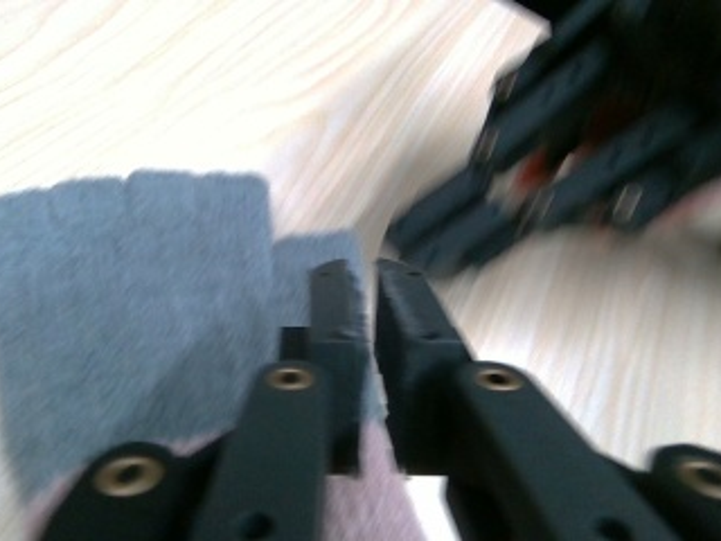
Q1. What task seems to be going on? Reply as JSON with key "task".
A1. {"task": "handling or folding a piece of fabric on a table"}

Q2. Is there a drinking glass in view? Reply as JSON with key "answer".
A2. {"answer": "no"}

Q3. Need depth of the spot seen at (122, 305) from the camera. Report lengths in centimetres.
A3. ~15.5 centimeters

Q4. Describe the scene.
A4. A black gripper reaches over a soft blue-grey and pinkish fabric item lying on a light wood-grain surface. Another dark mechanical gripper, blurred, is visible at the upper right.

